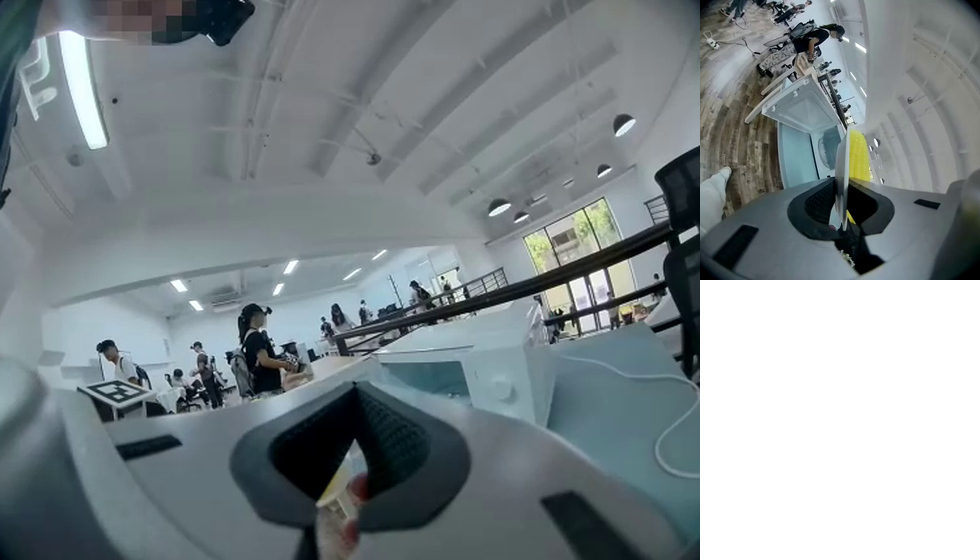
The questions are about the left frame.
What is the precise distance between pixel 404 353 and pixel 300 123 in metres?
2.99

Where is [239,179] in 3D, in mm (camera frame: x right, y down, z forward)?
(-1580, -1445, 2499)

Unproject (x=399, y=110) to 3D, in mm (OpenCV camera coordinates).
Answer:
(731, -2596, 2456)

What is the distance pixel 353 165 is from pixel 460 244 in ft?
11.18

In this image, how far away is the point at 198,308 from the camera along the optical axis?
5.14 m

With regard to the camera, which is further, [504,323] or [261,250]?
[261,250]

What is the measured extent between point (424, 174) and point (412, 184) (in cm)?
35.6

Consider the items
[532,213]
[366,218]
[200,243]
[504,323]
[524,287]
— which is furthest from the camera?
[532,213]

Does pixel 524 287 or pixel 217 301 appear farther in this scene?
pixel 217 301

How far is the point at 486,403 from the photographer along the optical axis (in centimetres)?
29.5

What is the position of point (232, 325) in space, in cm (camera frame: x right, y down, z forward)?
(-370.3, 138.7, 562.9)

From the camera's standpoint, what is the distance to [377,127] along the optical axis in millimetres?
2712

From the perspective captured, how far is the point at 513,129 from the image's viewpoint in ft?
8.97

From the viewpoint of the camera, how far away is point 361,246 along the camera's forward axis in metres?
3.27

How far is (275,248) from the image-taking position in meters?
2.55

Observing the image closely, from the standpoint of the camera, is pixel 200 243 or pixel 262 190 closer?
pixel 200 243

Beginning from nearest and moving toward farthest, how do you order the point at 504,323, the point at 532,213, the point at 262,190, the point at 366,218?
1. the point at 504,323
2. the point at 262,190
3. the point at 366,218
4. the point at 532,213

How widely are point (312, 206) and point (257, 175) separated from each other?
941mm

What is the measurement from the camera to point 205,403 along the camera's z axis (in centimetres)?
403.9

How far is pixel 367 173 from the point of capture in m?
3.68

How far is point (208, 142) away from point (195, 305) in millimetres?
4926

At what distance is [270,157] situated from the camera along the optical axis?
2.58m

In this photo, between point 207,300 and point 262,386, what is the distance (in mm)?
5270
